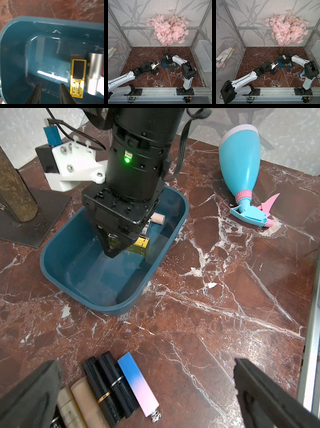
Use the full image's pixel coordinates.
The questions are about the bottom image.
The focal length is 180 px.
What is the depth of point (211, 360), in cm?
25.6
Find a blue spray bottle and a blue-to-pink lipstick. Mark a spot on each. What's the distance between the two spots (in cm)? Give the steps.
Blue spray bottle: pixel (242, 162), depth: about 37.6 cm
Blue-to-pink lipstick: pixel (137, 385), depth: about 22.8 cm
Gap in the image plane: about 40.6 cm
Depth gap = 37.6 - 22.8 = 14.8 cm
Total distance = sqrt(gap in the image plane^2 + depth gap^2) = sqrt(40.6^2 + 14.8^2) = 43.2 cm
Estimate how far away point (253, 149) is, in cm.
37.4
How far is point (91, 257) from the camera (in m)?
0.338
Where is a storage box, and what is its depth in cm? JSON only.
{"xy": [84, 271], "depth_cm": 32.4}
